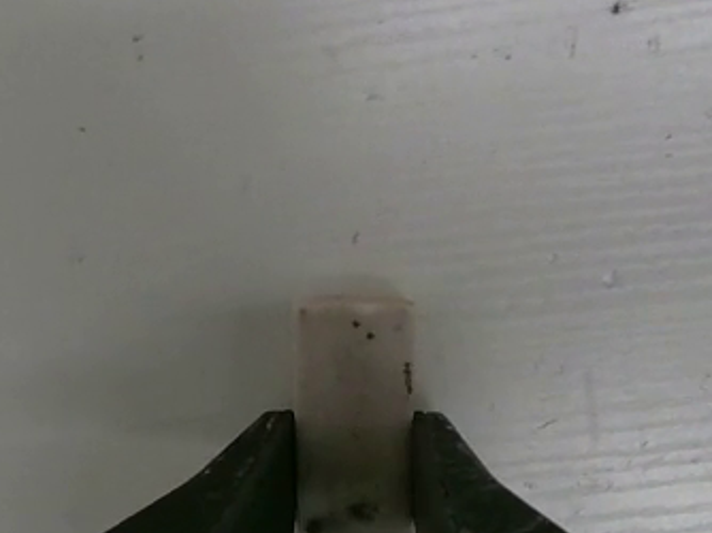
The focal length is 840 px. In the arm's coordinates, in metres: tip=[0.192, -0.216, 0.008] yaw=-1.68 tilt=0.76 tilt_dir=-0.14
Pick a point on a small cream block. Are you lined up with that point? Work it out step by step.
Small cream block: at (357, 350)
Going straight down, the gripper lands at: (348, 429)
Gap right in the picture ≈ 0.001 m
Gap up in the picture ≈ 0.015 m
Picture right, in the arm's axes = (cos(yaw), sin(yaw)) = (cos(-1.68), sin(-1.68)) = (-0.109, -0.994)
Picture up, in the arm's axes = (-sin(yaw), cos(yaw)) = (0.994, -0.109)
Move = gap right × picture right + gap up × picture up = 0.001 × (-0.109, -0.994) + 0.015 × (0.994, -0.109) = (0.015, -0.003) m
Goal = tip + move = (0.192, -0.216) + (0.015, -0.003) = (0.207, -0.219) m
Distance to move = √(0.015² + (-0.003)²) = 0.015 m
Lined up (within 0.02 m)? 0.015 < 0.02, so yes
